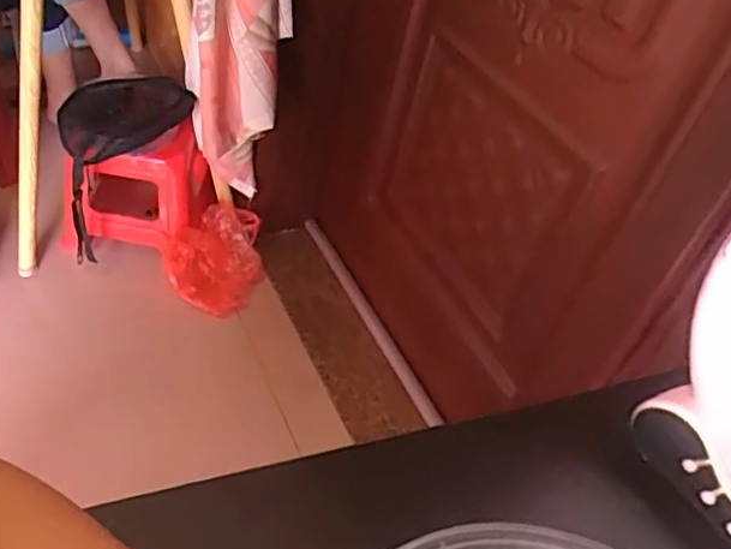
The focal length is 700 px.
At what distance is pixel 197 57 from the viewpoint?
3.793 feet

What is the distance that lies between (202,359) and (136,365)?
0.14 metres

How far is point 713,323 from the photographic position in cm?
41.0

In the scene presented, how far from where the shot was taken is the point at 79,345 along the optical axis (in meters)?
1.35

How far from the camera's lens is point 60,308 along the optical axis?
4.475 ft

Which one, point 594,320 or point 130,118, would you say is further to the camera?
point 130,118

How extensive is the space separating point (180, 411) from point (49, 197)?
0.93 metres

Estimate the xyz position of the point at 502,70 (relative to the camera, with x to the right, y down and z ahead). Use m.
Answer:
(0.175, -0.276, 0.983)

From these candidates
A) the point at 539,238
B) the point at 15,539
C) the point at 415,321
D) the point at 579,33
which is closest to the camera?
the point at 15,539

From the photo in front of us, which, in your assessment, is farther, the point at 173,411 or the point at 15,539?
the point at 173,411

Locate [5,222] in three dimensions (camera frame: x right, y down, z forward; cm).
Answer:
(-80.6, -11.2, 143.3)

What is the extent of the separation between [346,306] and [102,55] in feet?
2.95

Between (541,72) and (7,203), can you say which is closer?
(541,72)

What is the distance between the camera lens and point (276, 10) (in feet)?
3.42

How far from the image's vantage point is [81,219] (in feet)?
4.23

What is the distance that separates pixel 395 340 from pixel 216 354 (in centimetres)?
37.6

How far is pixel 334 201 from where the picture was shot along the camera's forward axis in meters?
1.51

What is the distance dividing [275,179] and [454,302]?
0.49 meters

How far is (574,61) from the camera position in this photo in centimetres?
88.7

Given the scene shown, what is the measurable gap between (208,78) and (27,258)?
55.3 centimetres

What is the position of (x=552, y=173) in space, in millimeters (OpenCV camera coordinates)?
(219, -126, 918)

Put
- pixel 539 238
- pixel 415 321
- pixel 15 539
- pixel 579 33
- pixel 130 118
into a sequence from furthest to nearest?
1. pixel 415 321
2. pixel 130 118
3. pixel 539 238
4. pixel 579 33
5. pixel 15 539

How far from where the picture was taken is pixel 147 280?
4.554 ft
